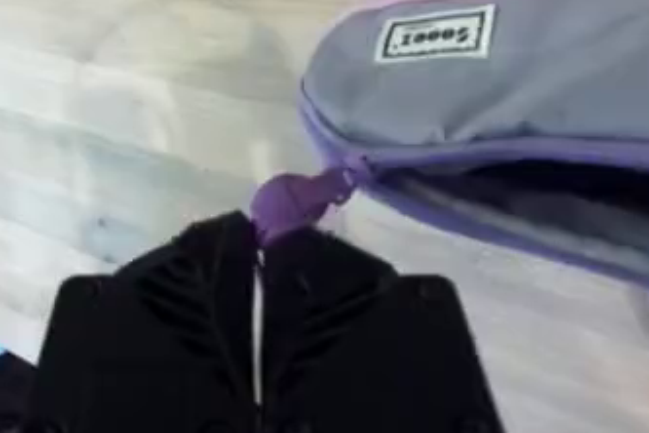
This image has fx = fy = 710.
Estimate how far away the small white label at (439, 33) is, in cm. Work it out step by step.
Real size ~ 3.8 cm
Edge pixels: (381, 37), (492, 30)
Apparent size = sqrt((492 - 381)**2 + (37 - 30)**2) = 111 px
Distance = focal length * real size / apparent size = 710 * 3.8 / 111 = 24.3 cm
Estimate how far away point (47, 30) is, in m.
0.436
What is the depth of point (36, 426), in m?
0.113
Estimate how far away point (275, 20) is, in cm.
34.1
